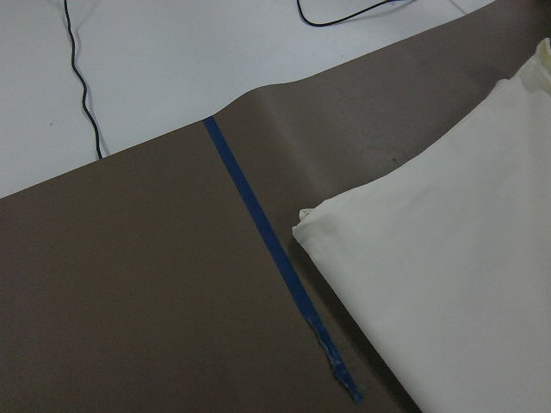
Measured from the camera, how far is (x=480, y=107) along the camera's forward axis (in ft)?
1.14

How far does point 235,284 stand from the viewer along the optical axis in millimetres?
285

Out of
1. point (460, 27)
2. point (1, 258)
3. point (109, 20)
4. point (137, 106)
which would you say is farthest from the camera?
point (109, 20)

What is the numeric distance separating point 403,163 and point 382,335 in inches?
5.55

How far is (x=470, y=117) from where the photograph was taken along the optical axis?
1.119 feet

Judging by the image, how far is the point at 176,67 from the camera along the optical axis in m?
0.55

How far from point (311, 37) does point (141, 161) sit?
33.8 cm

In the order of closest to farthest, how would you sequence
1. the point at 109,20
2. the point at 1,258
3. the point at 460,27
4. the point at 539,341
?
the point at 539,341 → the point at 1,258 → the point at 460,27 → the point at 109,20

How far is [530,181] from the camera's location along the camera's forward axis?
0.31 metres

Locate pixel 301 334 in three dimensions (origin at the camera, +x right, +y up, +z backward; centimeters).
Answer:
(1.7, -8.3, -26.6)

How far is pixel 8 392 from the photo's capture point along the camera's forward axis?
25.9cm

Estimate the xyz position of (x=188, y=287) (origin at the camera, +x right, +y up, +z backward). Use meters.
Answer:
(-0.062, -0.056, -0.286)

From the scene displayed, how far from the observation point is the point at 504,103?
0.35 meters

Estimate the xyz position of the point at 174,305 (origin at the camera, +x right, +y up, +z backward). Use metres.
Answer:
(-0.071, -0.067, -0.280)

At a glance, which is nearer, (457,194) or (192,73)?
(457,194)

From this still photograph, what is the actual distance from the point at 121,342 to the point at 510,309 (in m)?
0.26

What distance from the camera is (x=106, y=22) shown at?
59.7 centimetres

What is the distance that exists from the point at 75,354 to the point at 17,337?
0.04m

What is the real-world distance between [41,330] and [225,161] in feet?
0.60

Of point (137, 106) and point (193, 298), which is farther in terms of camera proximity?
point (137, 106)

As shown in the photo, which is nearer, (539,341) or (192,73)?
(539,341)

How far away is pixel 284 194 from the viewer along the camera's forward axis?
31.8 centimetres

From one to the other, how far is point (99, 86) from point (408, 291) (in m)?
0.47
